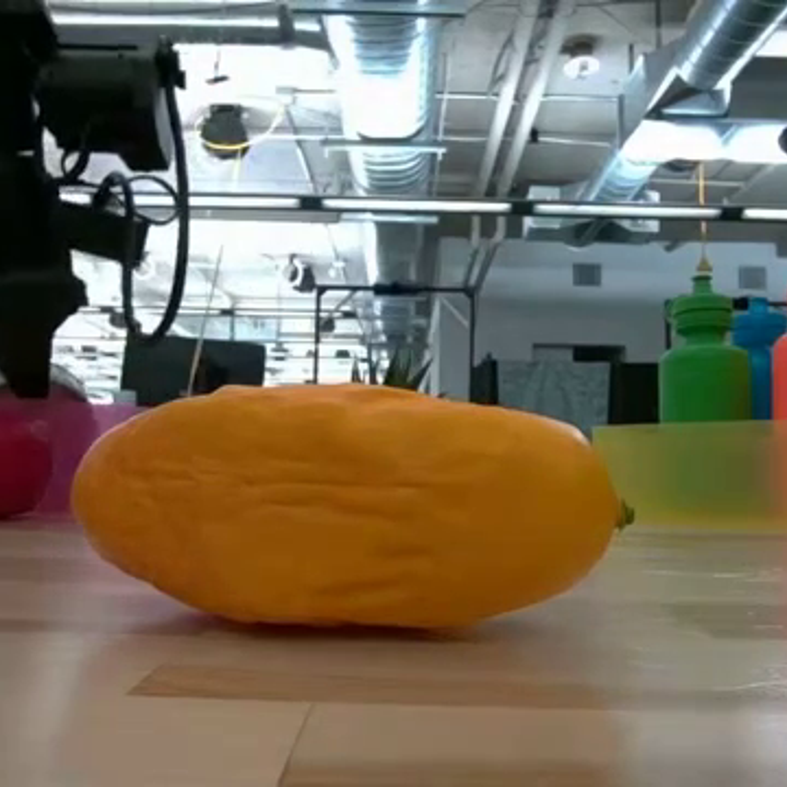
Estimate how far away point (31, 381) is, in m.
0.449
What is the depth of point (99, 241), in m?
0.446
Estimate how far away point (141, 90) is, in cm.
39.7
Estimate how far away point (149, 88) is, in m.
0.398
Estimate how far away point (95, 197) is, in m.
0.481
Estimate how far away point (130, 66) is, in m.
0.398
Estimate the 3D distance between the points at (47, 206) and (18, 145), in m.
0.037
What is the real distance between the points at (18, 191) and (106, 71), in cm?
8.6
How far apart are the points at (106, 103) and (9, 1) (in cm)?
6.9
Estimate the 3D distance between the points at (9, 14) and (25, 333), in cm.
17.6
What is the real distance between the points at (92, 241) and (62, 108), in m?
0.080
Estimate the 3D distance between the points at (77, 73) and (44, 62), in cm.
1.9
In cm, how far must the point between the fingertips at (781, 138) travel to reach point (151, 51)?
36.4
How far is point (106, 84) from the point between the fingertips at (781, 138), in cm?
38.2
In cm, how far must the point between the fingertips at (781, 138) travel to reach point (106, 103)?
38.2
